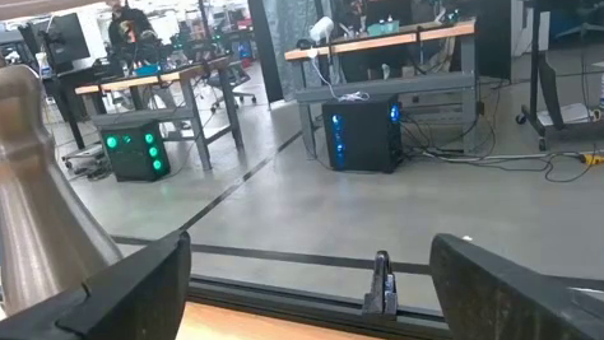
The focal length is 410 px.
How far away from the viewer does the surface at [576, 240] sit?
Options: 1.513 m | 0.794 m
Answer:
1.513 m
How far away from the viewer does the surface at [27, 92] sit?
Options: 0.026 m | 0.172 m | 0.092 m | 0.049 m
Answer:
0.172 m
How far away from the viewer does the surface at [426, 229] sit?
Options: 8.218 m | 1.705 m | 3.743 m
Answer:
1.705 m
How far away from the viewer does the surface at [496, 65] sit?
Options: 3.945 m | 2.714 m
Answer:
2.714 m
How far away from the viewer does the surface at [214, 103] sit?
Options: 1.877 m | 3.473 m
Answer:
3.473 m
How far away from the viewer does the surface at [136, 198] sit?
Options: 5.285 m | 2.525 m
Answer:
2.525 m
